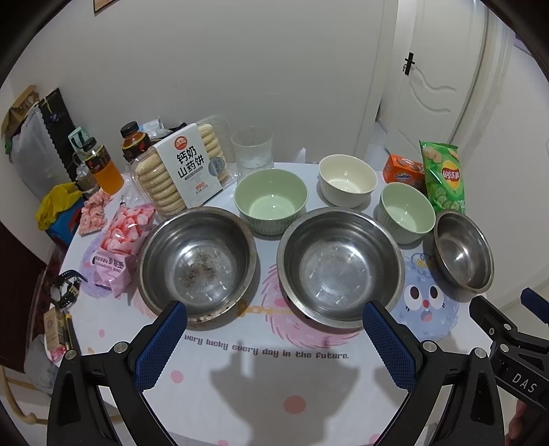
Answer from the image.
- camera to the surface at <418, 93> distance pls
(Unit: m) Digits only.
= 1.001
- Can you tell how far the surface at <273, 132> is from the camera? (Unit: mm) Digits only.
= 936
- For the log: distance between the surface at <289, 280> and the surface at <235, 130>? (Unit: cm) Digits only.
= 91.9
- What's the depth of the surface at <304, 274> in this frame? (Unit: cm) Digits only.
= 31.1
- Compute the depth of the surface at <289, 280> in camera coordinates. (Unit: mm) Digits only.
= 261
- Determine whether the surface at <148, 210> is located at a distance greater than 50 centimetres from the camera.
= No
